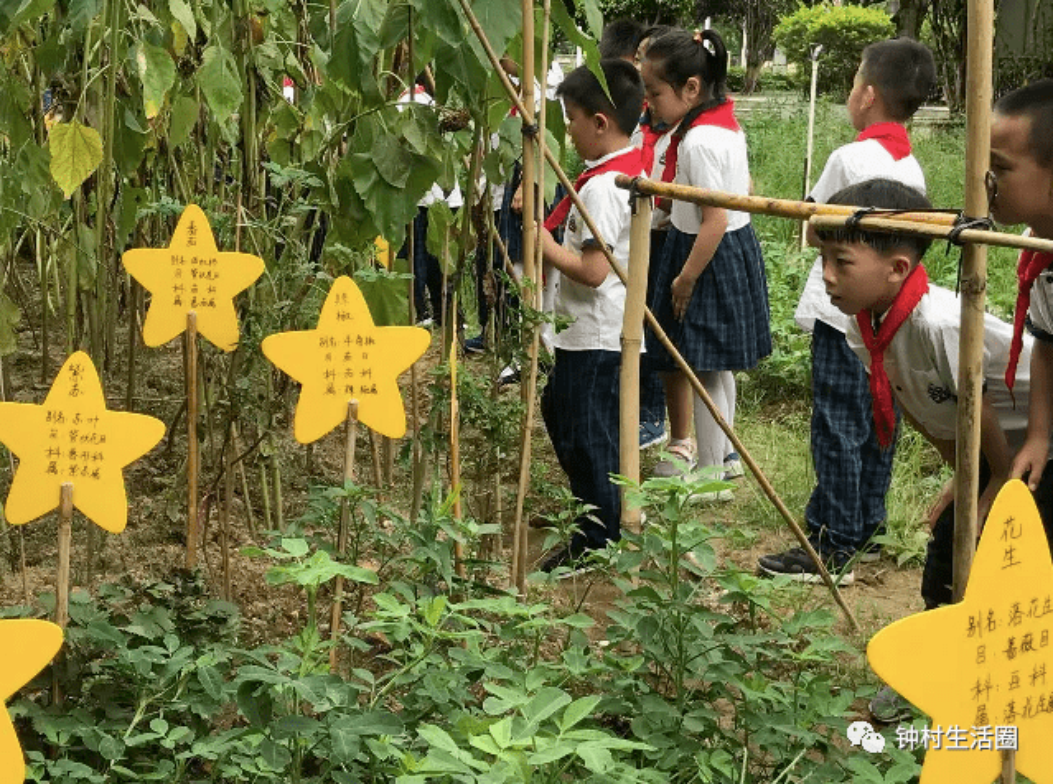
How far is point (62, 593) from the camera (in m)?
1.767
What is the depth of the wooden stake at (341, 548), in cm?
198.7
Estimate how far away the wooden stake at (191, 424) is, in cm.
214.1
